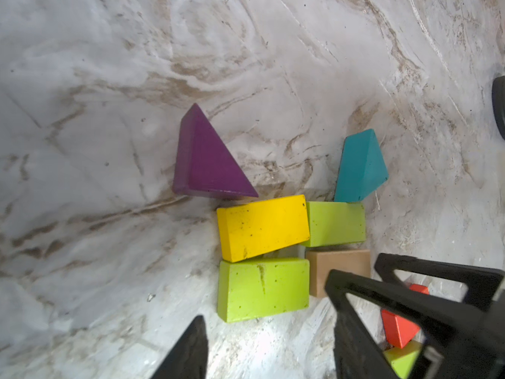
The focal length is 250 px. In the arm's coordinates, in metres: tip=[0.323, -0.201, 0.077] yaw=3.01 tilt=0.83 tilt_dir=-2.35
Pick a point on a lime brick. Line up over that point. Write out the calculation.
Lime brick: at (263, 284)
Spot straight below the gripper: (208, 288)
Error right in the picture ≈ 0.029 m
Error up in the picture ≈ 0.002 m
Picture right, in the arm's axes = (cos(yaw), sin(yaw)) = (cos(3.01), sin(3.01)) = (-0.991, 0.131)
Picture up, in the arm's axes = (-sin(yaw), cos(yaw)) = (-0.131, -0.991)
Move = error right · picture right + error up · picture up = 0.029 · (-0.991, 0.131) + 0.002 · (-0.131, -0.991) = (-0.029, 0.002) m
Target = tip + move = (0.323, -0.201) + (-0.029, 0.002) = (0.294, -0.199) m
Length of the move = √((-0.029)² + 0.002²) = 0.029 m
Already lined up (within 0.02 m)? 0.029 ≥ 0.02, so no
